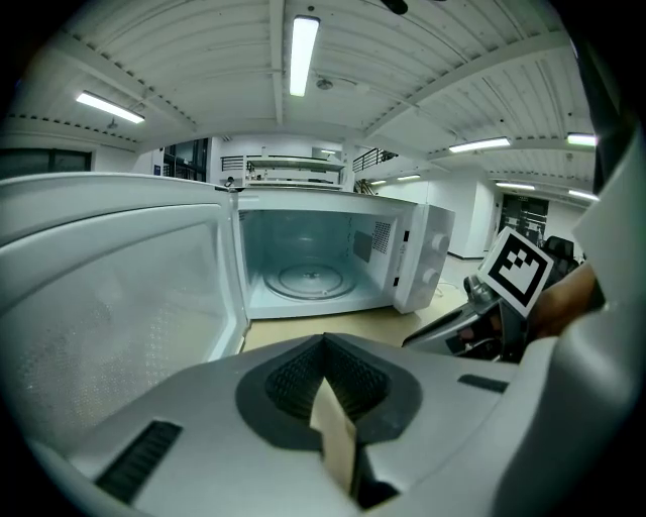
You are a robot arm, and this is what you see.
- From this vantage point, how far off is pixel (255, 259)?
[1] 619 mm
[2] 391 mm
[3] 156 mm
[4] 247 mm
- [2]
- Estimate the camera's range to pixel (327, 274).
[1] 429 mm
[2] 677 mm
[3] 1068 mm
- [1]
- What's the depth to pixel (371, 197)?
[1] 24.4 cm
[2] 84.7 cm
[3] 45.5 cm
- [1]
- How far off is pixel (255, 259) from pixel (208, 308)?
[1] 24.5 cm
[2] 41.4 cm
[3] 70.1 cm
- [1]
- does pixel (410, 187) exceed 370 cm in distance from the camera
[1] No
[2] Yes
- [2]
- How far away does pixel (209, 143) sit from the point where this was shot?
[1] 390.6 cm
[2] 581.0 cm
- [1]
